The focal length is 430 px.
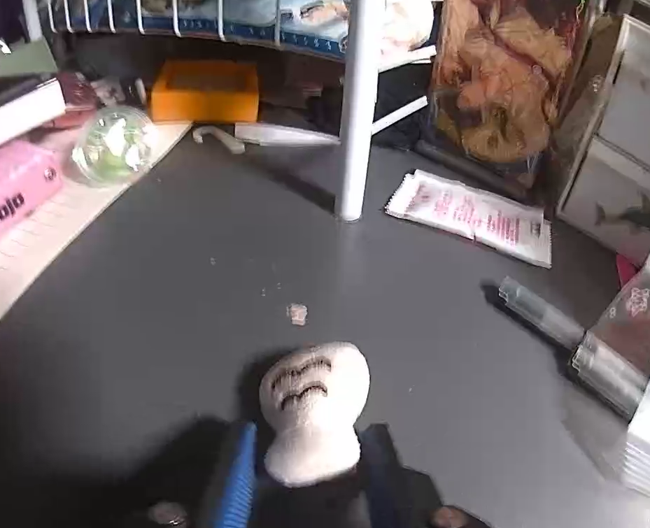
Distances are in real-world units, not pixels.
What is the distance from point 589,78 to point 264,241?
0.609ft

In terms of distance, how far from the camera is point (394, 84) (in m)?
0.22

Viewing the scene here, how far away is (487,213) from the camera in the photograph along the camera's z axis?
0.22m

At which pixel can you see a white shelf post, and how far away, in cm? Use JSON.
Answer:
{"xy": [363, 38], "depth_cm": 14.8}

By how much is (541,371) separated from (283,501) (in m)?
0.11

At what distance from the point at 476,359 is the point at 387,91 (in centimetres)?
15.0

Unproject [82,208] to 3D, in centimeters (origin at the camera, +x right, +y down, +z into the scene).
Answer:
(-13.3, -3.5, 21.2)

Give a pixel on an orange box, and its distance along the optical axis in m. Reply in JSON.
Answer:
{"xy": [206, 91], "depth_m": 0.261}

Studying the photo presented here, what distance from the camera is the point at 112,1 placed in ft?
0.78

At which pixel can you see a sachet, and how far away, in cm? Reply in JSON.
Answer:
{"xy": [471, 217], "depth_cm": 21.4}

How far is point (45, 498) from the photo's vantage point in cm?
10.3

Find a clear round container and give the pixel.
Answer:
[112, 147]

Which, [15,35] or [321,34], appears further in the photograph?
[15,35]

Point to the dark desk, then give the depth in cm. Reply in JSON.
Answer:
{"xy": [178, 255], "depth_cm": 18.7}

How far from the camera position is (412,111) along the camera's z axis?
23.9 cm

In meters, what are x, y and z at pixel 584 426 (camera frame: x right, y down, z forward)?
(0.100, 0.057, 0.134)

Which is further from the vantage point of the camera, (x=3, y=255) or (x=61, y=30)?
(x=61, y=30)

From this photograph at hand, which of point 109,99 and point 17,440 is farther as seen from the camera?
point 109,99

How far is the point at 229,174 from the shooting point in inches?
9.34

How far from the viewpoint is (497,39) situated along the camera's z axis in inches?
7.81

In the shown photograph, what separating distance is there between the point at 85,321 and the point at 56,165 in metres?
0.11

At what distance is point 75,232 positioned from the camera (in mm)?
197
